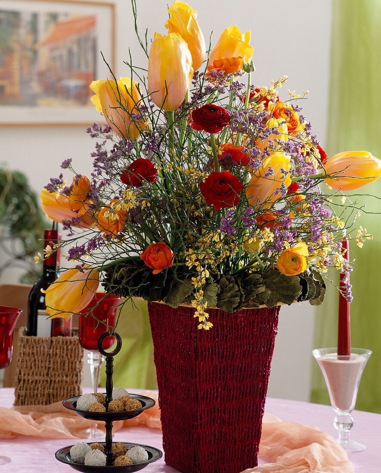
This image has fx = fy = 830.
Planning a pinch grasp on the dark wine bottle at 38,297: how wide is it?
0.073 metres
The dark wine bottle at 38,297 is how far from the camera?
1.291 metres
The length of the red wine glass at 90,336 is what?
0.208 metres
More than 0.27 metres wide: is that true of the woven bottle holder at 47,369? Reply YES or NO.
NO
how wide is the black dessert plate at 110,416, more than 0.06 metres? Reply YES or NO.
YES
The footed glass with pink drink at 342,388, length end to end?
0.142 metres
